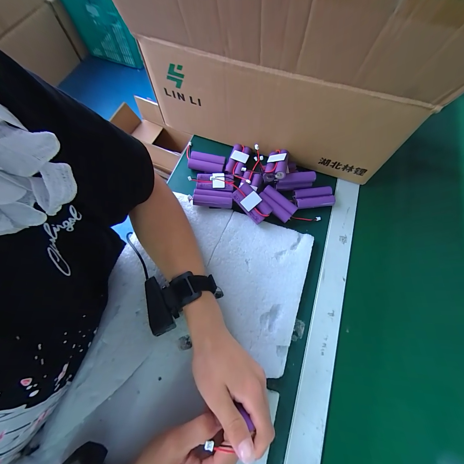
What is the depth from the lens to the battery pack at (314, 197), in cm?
37.9
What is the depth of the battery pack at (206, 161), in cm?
40.1
